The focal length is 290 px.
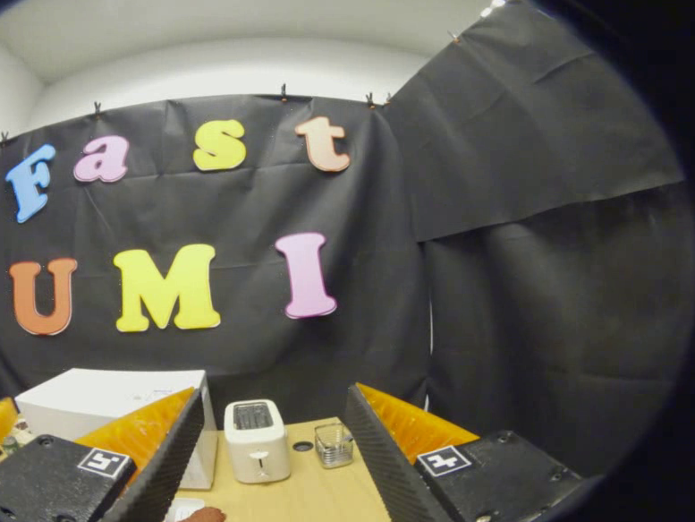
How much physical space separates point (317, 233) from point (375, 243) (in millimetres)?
215

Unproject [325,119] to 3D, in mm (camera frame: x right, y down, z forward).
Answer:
(-50, -654, 1050)

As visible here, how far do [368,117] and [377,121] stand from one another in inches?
1.66

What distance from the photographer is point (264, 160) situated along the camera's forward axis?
0.949 m

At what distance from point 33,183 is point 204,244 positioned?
0.802 m

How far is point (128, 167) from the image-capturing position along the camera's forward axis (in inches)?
30.04

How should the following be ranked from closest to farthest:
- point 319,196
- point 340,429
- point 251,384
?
point 340,429 < point 251,384 < point 319,196

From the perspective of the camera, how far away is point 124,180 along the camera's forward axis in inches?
29.74

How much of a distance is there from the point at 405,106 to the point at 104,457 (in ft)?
4.254

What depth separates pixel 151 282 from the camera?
2.504ft

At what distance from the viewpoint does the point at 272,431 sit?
1.564ft

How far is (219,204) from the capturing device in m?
0.872

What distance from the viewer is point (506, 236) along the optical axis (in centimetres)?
72.4

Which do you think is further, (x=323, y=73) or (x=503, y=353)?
(x=323, y=73)

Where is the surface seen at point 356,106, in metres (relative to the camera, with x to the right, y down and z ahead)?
(0.092, -0.769, 1.120)

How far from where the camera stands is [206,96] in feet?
2.969

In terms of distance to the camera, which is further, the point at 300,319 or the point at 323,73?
the point at 323,73
